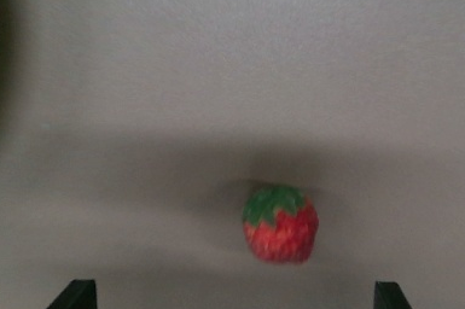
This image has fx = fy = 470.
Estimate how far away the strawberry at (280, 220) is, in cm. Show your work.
True size: about 3.2 cm
Opposite edges: (280, 185), (280, 263)
Size in pixels = 263 - 185 = 78 px
Depth = focal length * true size / size in pixels = 470 * 3.2 / 78 = 19.3 cm
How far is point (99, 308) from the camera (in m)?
0.218
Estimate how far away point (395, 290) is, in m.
0.141
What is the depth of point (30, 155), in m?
0.209
